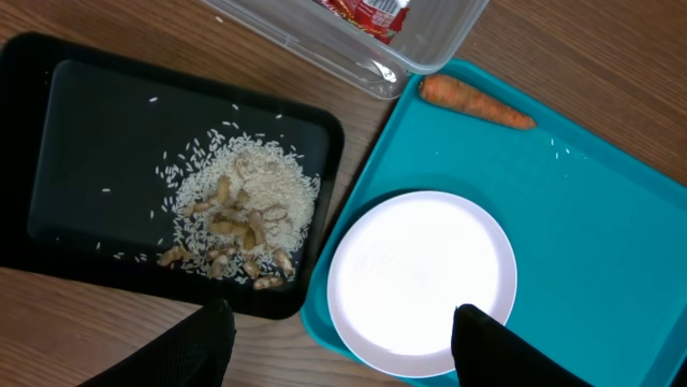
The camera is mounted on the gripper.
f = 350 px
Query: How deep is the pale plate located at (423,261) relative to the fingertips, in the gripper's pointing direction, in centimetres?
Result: about 21.1 cm
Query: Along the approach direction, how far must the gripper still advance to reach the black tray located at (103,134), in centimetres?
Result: about 22.9 cm
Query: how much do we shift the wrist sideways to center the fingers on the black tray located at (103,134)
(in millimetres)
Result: left 215 mm
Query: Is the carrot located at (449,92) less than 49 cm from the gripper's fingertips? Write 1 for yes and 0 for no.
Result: 1
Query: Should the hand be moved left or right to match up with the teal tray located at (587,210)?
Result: right
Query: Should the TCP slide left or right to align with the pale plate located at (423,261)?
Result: right
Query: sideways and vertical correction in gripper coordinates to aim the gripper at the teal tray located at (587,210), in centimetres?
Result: right 25.5 cm, down 10.2 cm
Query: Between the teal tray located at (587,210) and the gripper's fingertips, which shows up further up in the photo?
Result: the teal tray located at (587,210)
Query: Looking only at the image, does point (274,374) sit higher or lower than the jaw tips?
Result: lower
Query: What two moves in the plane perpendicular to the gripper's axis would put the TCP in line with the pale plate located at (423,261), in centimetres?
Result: right 7.9 cm, down 14.0 cm
